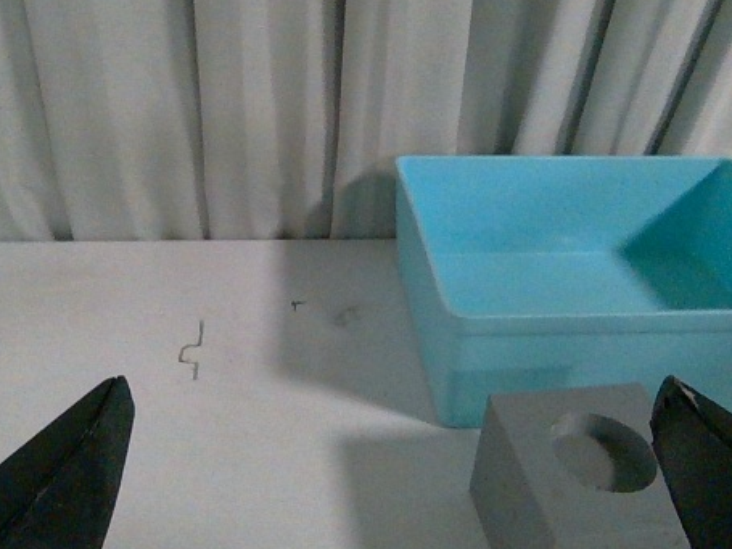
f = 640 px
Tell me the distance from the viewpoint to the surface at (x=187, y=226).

The depth is 621 millimeters.

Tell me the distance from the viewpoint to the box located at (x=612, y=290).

The depth is 593 millimeters.

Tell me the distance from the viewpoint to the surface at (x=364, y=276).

The depth is 591 millimeters.

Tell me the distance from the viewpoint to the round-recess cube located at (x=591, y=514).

The depth is 294 millimeters.

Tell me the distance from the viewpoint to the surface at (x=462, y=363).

The depth is 400 millimeters.

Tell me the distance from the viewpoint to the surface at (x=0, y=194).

The depth is 561 millimeters.

